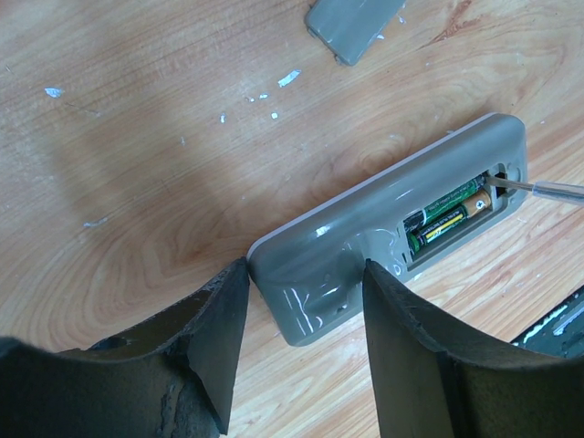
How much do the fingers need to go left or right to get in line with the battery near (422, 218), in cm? Looks like 4.6 centimeters right.
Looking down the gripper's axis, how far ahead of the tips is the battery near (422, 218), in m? About 0.019 meters.
